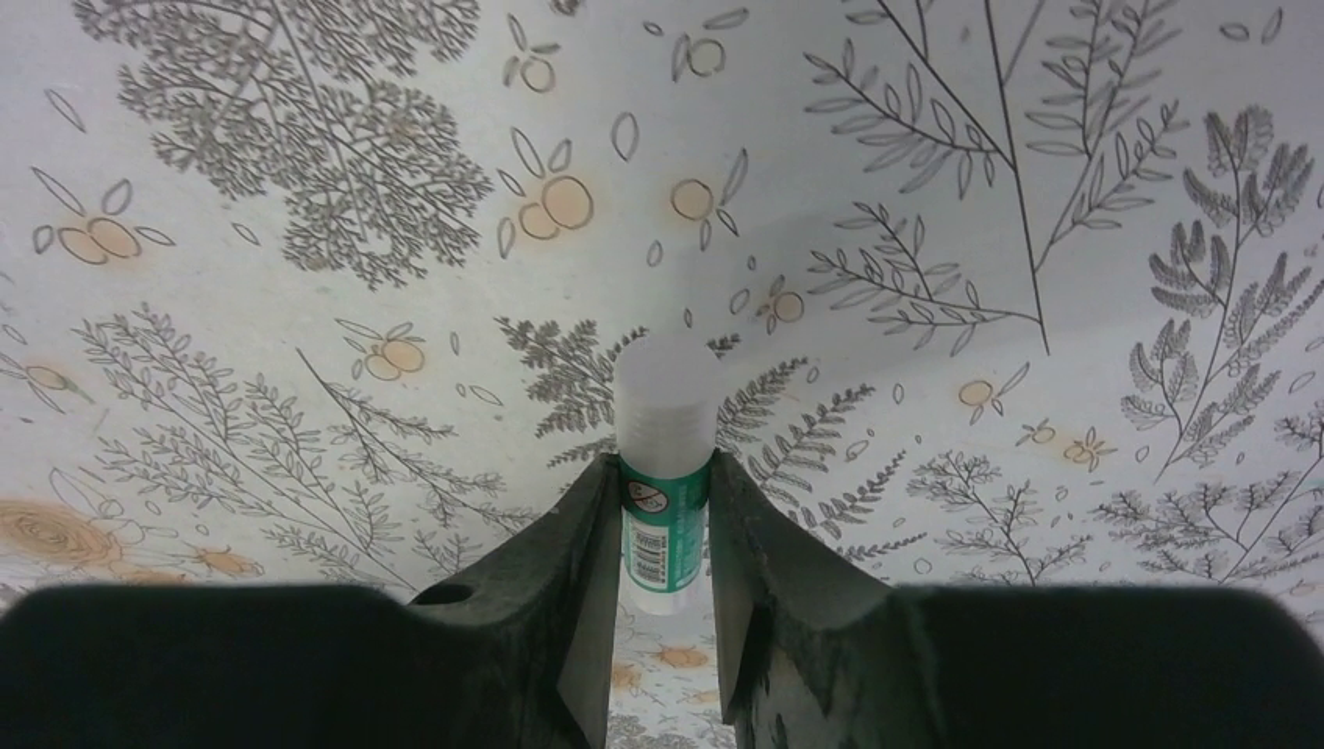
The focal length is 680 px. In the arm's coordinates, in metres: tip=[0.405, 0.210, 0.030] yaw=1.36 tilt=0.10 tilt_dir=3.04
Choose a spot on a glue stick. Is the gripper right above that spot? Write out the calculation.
Glue stick: pixel (669, 367)
Going straight down, the gripper lands at: (664, 465)
Offset right in the picture ≈ 0.002 m
Offset up in the picture ≈ 0.030 m
Picture right, in the arm's axes = (cos(yaw), sin(yaw)) = (cos(1.36), sin(1.36)) = (0.209, 0.978)
Picture up, in the arm's axes = (-sin(yaw), cos(yaw)) = (-0.978, 0.209)
Move = offset right × picture right + offset up × picture up = 0.002 × (0.209, 0.978) + 0.030 × (-0.978, 0.209) = (-0.029, 0.008) m
New position = tip + move = (0.405, 0.210) + (-0.029, 0.008) = (0.376, 0.218) m
Distance to move = √((-0.029)² + 0.008²) = 0.030 m
Lined up (within 0.02 m)? 0.030 ≥ 0.02, so no
